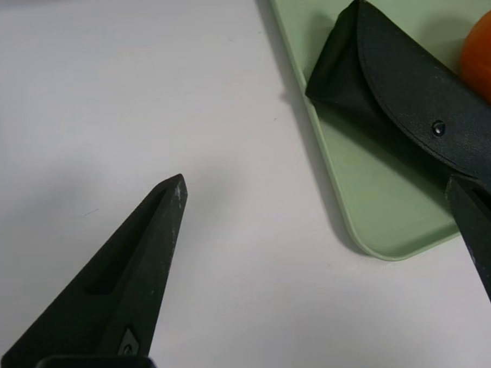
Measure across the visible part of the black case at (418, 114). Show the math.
Real size ~ 6.4 cm
Edges: (389, 151), (452, 73)
Size in pixels = sqrt((452 - 389)**2 + (151 - 73)**2) = 100 px
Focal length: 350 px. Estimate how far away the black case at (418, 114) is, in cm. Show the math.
Distance = focal length * real size / size in pixels = 350 * 6.4 / 100 = 22.4 cm
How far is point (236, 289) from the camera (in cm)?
22.2
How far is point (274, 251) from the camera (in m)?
0.231
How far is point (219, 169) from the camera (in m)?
0.227
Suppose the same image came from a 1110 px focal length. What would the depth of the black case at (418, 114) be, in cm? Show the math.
Distance = focal length * real size / size in pixels = 1110 * 6.4 / 100 = 71.0 cm
